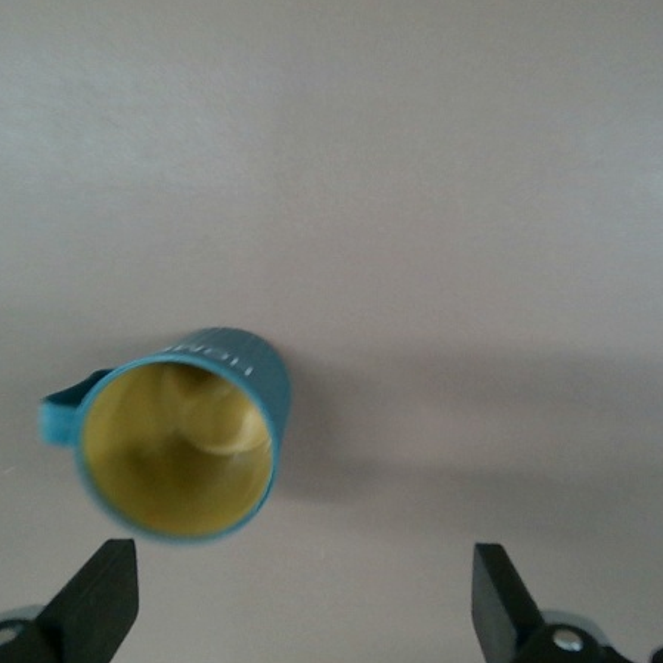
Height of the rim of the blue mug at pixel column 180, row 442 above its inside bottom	82 millimeters
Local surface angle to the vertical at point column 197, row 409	87°
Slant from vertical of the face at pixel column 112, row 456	8°
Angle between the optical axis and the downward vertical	10°
